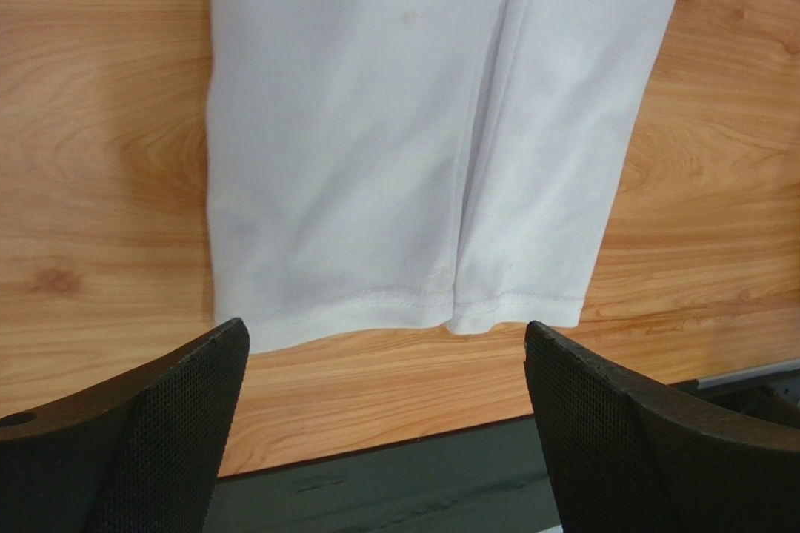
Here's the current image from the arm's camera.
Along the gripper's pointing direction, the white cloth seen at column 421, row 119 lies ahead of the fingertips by 115 mm.
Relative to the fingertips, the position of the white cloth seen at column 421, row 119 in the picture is higher.
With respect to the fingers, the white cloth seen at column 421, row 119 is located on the right.
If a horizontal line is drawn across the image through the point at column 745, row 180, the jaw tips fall below it.
